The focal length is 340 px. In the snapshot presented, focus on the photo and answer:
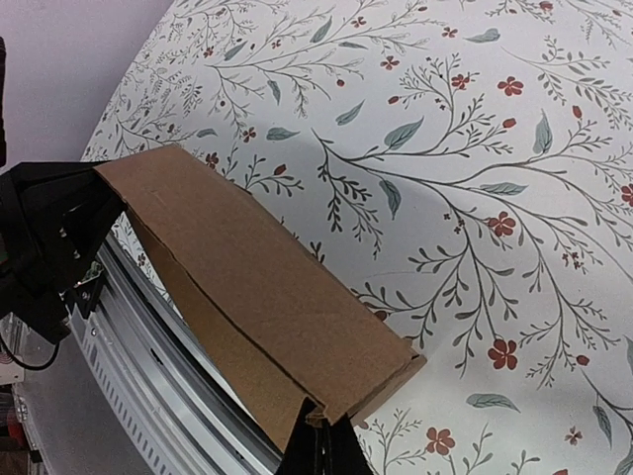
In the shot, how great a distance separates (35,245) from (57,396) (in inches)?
18.56

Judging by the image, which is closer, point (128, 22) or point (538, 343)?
point (538, 343)

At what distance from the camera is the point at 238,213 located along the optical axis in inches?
5.85

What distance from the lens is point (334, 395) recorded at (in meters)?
0.088

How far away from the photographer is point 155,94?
0.386m

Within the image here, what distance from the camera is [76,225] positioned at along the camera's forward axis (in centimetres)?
16.1

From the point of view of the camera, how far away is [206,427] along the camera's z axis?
24.0 cm

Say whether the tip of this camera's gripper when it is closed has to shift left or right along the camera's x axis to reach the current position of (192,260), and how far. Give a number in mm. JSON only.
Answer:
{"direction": "left", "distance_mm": 48}

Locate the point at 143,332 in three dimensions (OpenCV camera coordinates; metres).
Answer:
(-0.174, 0.097, 0.297)

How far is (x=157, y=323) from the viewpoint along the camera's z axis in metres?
0.294

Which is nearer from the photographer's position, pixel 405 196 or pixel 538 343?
pixel 538 343

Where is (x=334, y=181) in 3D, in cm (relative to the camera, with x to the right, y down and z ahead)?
(1.2, -3.7, 23.2)

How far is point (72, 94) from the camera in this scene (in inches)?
17.39

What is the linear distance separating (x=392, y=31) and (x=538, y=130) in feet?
0.467

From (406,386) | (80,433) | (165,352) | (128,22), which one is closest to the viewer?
(406,386)

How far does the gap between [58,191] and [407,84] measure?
230 mm

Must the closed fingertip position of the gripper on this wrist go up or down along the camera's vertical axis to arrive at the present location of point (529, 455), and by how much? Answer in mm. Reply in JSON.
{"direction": "down", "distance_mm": 73}

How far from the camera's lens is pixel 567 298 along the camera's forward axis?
14.9cm

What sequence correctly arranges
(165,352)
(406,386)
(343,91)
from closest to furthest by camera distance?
1. (406,386)
2. (343,91)
3. (165,352)

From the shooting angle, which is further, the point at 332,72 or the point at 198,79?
the point at 198,79

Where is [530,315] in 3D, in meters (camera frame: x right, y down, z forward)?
(0.118, 0.044, 0.157)

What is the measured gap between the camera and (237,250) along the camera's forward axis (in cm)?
13.0

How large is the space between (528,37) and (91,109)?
0.638 meters

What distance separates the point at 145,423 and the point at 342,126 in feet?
1.087

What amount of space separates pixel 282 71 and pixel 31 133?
1.565 ft

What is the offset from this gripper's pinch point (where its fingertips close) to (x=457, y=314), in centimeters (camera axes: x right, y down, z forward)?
(7.8, -0.8, 8.4)

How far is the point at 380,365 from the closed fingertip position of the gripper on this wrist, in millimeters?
23
